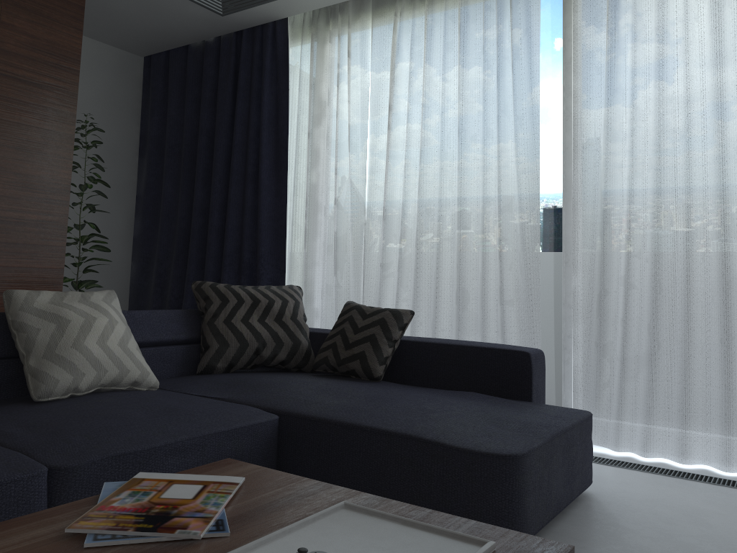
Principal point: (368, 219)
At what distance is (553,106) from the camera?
11.4ft

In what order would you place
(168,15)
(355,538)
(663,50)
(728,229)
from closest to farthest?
(355,538), (728,229), (663,50), (168,15)

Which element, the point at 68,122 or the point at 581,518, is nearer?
the point at 581,518

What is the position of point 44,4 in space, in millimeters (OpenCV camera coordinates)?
(-1776, -1180, 3490)

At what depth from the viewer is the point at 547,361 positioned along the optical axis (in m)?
3.34

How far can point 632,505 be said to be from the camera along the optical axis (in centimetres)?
227

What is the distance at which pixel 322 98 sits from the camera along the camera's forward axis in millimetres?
4271

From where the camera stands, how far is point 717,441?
2741 millimetres

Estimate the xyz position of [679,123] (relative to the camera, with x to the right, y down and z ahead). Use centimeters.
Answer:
(145, -45, 297)

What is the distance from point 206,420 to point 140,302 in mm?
3211

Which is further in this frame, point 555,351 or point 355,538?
point 555,351

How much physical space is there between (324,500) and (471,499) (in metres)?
0.77

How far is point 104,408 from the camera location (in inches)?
81.4

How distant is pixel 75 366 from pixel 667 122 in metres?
2.71

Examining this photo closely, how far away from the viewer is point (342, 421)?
211 centimetres

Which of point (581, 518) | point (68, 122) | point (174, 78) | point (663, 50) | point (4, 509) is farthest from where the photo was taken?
point (174, 78)

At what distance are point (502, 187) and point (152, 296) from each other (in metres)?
2.88

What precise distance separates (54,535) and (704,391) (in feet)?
8.83

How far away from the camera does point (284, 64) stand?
4381 mm

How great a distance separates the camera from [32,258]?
3.39 m

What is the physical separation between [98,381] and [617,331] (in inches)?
90.0

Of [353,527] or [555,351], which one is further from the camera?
[555,351]

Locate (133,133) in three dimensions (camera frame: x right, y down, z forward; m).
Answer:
(-1.90, -0.70, 5.14)
